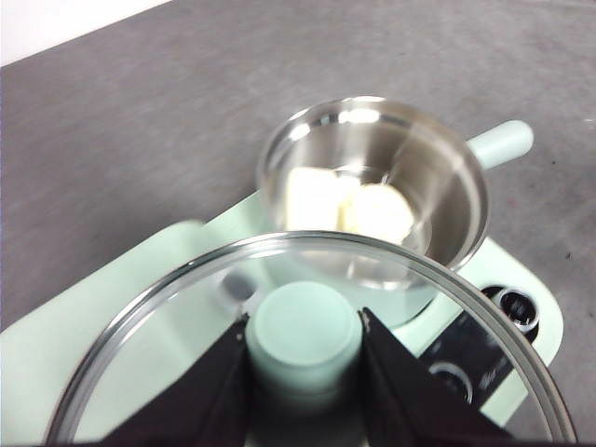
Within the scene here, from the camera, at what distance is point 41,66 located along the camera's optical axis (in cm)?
52.2

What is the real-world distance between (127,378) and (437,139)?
0.268 metres

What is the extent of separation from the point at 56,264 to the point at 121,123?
0.595ft

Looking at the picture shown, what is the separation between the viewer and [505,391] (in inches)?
11.80

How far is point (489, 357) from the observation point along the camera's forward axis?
0.311 meters

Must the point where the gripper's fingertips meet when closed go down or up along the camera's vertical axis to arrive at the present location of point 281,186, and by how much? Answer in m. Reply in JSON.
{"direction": "up", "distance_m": 0.056}

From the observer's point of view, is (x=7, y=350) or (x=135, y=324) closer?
(x=135, y=324)

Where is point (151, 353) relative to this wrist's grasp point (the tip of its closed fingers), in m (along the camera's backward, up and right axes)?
(-0.036, -0.019, -0.059)

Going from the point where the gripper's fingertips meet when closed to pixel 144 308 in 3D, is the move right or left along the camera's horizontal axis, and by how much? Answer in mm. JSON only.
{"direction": "left", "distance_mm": 61}

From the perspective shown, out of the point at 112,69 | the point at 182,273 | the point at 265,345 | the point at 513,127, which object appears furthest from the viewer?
the point at 112,69

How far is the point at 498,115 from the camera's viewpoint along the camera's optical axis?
0.539 meters

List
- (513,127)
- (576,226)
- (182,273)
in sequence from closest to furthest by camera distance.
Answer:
(182,273) < (513,127) < (576,226)

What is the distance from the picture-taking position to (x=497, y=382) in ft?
0.990

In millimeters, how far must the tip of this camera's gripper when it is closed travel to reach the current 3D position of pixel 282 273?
61

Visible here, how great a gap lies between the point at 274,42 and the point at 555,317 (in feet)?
1.550

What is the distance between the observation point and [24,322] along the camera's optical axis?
270 mm

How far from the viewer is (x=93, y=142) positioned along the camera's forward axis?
0.464 metres

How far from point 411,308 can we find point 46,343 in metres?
0.242

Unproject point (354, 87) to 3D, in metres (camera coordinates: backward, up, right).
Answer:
(-0.548, 0.177, 0.064)

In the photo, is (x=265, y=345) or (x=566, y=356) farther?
(x=566, y=356)

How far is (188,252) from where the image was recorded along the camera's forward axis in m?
0.303

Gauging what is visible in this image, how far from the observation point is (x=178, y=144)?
0.472 meters

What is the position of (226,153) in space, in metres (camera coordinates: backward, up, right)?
(-0.472, 0.079, -0.087)

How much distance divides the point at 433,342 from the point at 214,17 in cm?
52.7

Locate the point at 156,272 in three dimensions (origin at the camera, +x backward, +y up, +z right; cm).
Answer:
(-29.4, -3.4, -10.3)

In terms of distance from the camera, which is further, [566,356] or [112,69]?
[112,69]

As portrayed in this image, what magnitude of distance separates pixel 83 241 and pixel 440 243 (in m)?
0.320
